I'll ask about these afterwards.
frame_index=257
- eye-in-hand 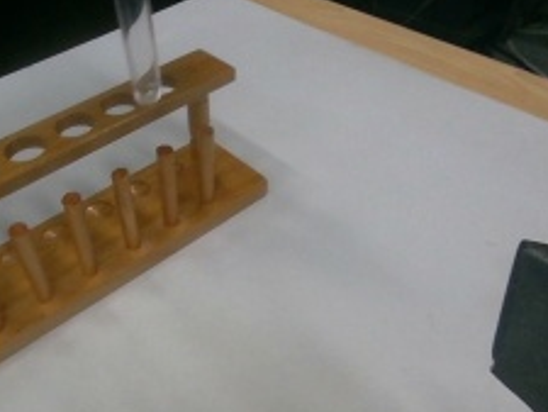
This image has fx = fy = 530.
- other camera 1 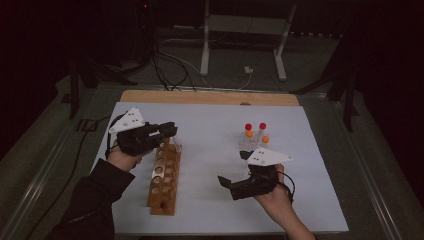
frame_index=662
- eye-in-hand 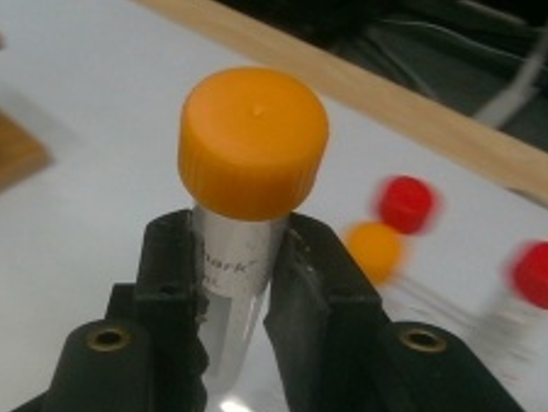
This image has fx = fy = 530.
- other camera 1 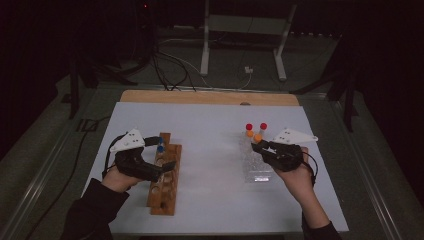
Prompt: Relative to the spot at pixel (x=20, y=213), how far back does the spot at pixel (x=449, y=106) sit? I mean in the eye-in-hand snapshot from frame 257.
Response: ~11.6 centimetres

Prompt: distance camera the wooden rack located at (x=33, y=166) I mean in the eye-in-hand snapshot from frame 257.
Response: ~25.5 centimetres

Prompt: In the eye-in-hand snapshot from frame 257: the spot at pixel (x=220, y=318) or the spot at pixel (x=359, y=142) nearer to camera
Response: the spot at pixel (x=220, y=318)

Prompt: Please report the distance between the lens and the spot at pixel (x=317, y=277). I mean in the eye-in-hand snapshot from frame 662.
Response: ~7.9 centimetres

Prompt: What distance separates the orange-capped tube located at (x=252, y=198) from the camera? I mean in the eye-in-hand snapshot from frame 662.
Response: ~6.2 centimetres

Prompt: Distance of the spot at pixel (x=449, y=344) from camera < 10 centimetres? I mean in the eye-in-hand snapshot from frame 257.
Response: nope

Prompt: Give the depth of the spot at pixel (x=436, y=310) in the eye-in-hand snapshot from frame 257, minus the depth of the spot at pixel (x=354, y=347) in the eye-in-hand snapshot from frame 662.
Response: 23.6 centimetres

